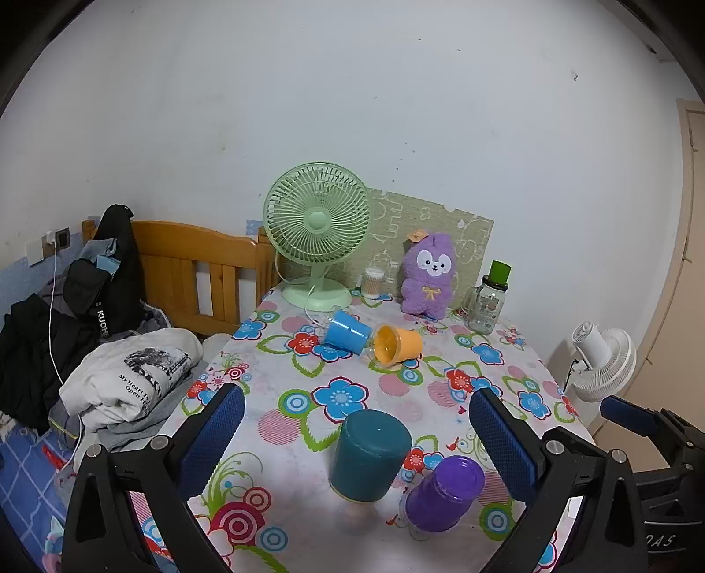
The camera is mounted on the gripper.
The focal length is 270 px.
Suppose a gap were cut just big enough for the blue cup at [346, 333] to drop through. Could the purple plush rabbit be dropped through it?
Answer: no
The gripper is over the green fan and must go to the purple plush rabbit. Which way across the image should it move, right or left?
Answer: right
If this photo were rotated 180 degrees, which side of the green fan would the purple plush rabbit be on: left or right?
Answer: left
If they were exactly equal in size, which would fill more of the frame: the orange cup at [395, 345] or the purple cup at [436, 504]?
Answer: the purple cup
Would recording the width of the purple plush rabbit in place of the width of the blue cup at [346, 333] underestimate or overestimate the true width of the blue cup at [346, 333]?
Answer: overestimate
